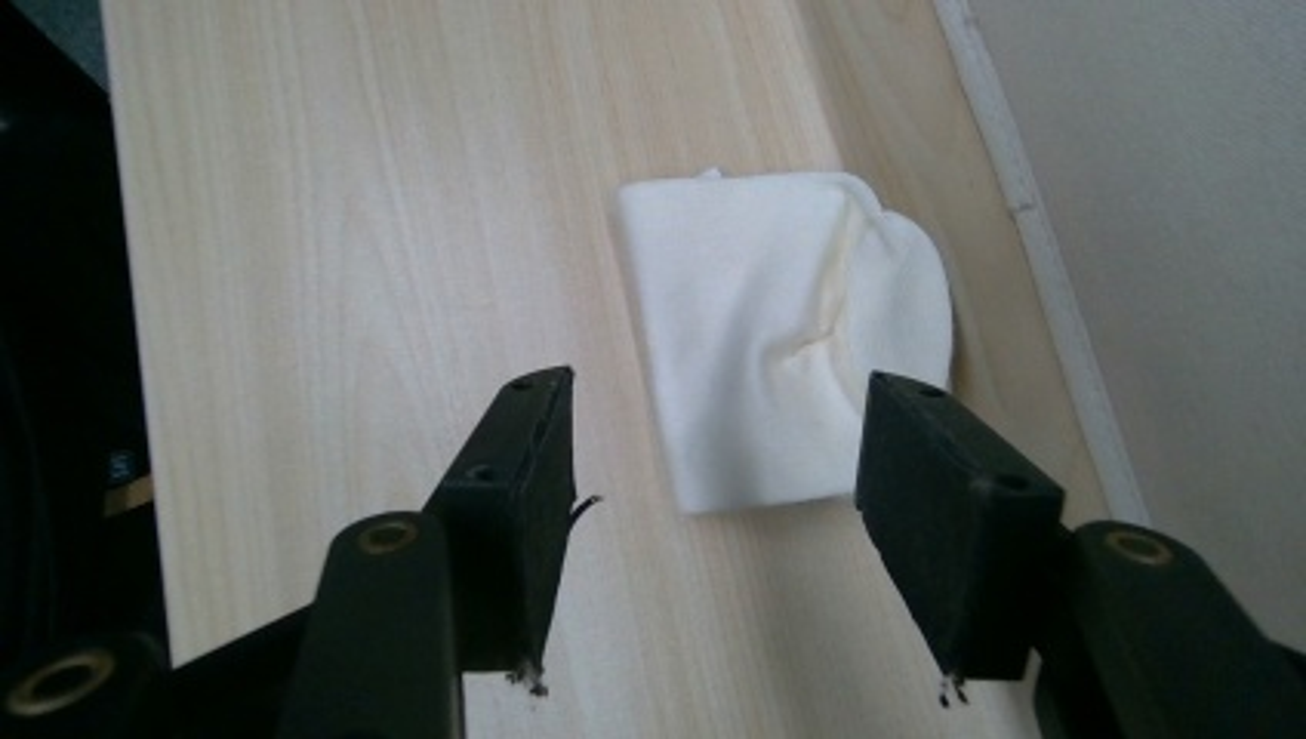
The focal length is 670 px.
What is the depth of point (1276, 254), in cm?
10.9
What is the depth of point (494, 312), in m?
0.19
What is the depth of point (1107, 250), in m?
0.15
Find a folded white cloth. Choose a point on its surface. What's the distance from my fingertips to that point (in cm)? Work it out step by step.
Where the fingertips would meet: at (705, 408), depth ≈ 11.2 cm
Folded white cloth: at (783, 361), depth ≈ 17.7 cm
Ahead = object depth - fingertip depth = 17.7 - 11.2 = 6.5 cm
Right of the fingertips ≈ 2.6 cm
Down from the fingertips ≈ -0.9 cm
Total distance = √(ahead² + right² + down²) = √(6.5² + 2.6² + (-0.9)²) = 7.1 cm
